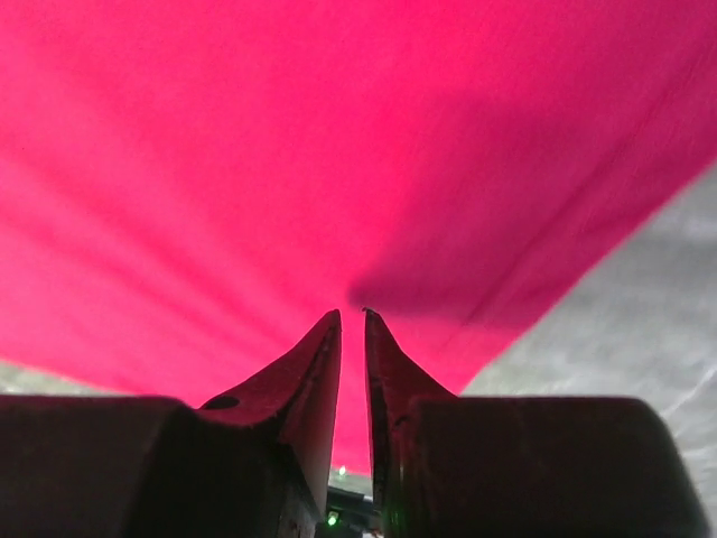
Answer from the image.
Q1. Checking: how far is the fabric at [281, 147] from my camera right now? Tell me briefly.
A1. 0.116 m from the camera.

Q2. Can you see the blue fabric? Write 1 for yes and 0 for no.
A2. 0

